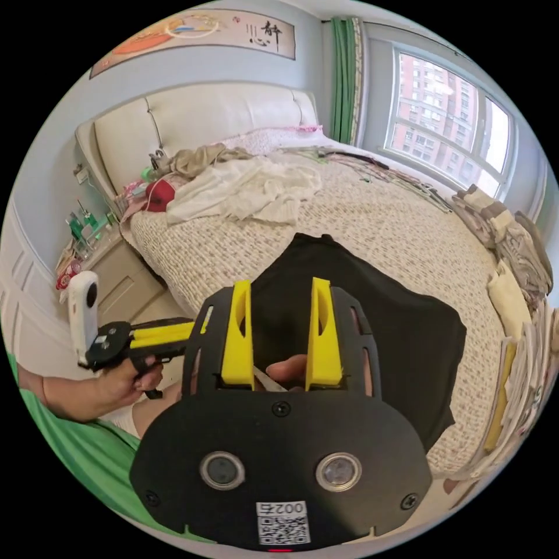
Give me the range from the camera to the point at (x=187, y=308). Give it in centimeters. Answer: Maybe 42.6 cm.
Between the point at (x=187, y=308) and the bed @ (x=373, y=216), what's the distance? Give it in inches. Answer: About 28.0 in, straight-line.
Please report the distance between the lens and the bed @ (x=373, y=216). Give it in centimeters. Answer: Roughly 53.4 cm.
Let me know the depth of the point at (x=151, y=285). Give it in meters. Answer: Its depth is about 1.055 m.
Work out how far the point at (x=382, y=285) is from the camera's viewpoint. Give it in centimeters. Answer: Roughly 33.8 cm.
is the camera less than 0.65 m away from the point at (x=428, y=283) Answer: yes
